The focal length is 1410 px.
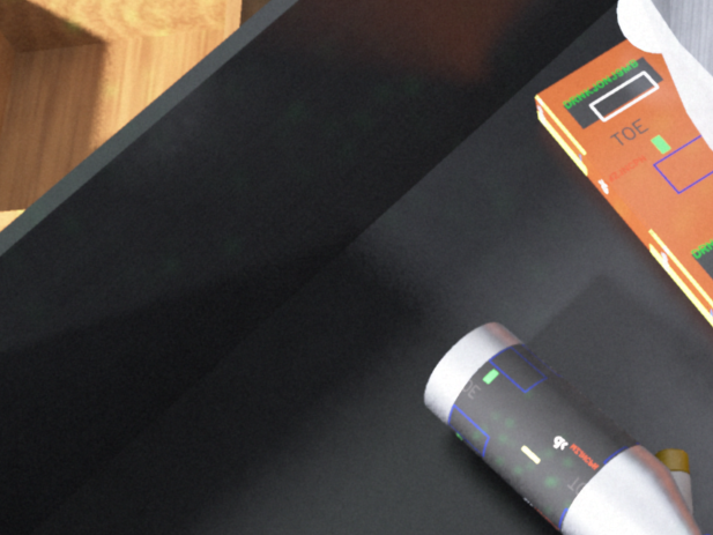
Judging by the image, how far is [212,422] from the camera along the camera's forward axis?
66.0cm

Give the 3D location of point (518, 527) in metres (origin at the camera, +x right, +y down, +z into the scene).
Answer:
(0.069, 0.111, 0.604)

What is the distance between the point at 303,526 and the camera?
62.6 centimetres

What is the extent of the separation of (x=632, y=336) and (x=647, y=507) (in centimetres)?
10.9

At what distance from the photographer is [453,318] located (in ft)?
2.160

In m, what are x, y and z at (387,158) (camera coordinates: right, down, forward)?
(0.015, -0.051, 0.666)

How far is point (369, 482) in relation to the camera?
629 mm

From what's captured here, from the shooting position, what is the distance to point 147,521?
643mm

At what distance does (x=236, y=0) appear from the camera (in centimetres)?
67.0

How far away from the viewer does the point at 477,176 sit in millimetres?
692

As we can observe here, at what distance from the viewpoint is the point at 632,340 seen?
0.633 metres

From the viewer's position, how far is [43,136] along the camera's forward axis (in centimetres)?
76.5

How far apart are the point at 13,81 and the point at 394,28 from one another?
0.279 m

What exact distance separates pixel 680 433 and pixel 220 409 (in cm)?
21.1

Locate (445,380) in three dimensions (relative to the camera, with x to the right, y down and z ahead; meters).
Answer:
(0.037, 0.047, 0.591)
